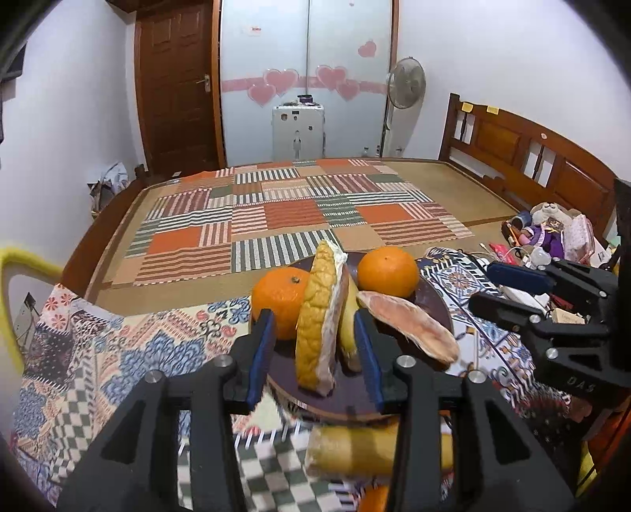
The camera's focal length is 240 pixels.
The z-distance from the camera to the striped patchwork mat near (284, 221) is 74 cm.
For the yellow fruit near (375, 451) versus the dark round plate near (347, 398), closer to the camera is the yellow fruit.
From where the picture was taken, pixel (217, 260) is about 59 cm away.
